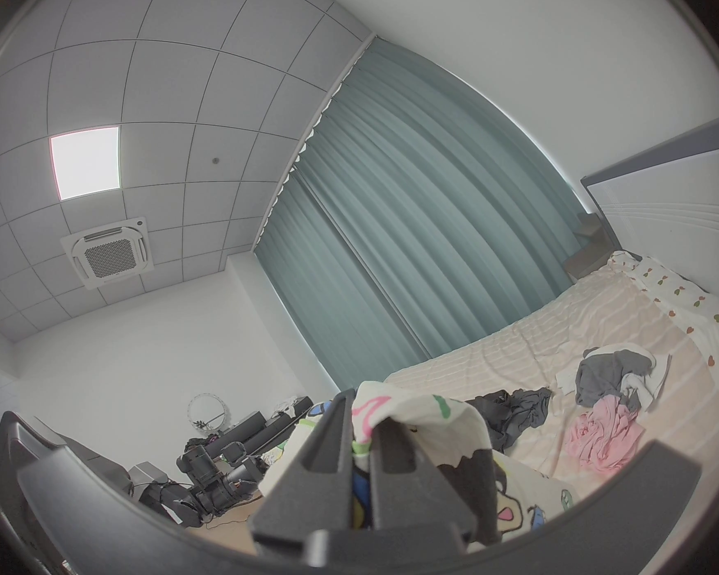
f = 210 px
Input: how far apart the spot at pixel (346, 183) and the spot at pixel (476, 355)
Give it in metres. Roughly is fine. Tell me briefly.
Output: About 1.8 m, straight-line.
Input: how far apart the spot at pixel (286, 207) and the spot at pixel (188, 389)
Give it in metres. Roughly is fine. Tell me briefly.
Output: About 2.7 m, straight-line.
Input: how far apart the spot at pixel (253, 285) and the spot at pixel (163, 280)
Give it in metres. Roughly is fine. Tell me briefly.
Output: About 1.4 m, straight-line.
